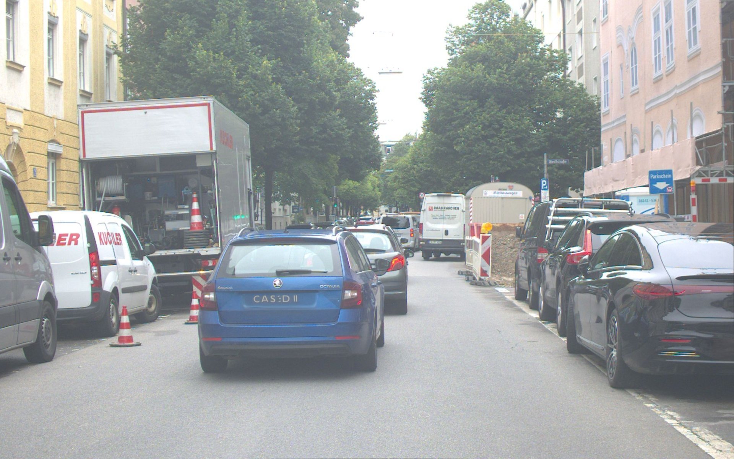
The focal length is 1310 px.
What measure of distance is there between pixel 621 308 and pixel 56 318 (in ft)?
21.0

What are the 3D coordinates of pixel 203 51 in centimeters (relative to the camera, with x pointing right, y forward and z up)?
(-513, 4174, 547)

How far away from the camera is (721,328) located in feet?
35.6

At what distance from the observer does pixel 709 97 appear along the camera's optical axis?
3395 cm

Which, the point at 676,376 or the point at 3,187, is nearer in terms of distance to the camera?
the point at 676,376

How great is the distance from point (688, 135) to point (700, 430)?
90.6 feet

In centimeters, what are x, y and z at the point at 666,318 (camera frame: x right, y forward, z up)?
(257, 1116, -79)

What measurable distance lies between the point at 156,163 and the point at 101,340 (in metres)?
9.28

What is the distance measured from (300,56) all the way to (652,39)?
11.9 metres

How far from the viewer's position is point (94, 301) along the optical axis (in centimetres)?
1777

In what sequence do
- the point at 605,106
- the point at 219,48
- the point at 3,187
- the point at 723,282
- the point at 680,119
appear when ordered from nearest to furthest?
the point at 723,282 → the point at 3,187 → the point at 680,119 → the point at 219,48 → the point at 605,106

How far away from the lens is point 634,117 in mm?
45811

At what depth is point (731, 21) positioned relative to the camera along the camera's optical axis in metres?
31.4

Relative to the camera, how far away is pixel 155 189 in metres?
26.6

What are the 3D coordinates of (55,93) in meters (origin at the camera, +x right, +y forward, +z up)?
(-8.87, 37.63, 3.76)

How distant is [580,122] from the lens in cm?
5756

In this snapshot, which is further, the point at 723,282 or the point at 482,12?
the point at 482,12

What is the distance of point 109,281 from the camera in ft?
58.4

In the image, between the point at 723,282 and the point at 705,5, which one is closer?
the point at 723,282

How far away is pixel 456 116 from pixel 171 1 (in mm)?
17531

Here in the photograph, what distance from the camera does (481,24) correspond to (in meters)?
60.8

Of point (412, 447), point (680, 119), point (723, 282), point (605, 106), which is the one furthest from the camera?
point (605, 106)

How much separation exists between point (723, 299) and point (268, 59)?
103 feet
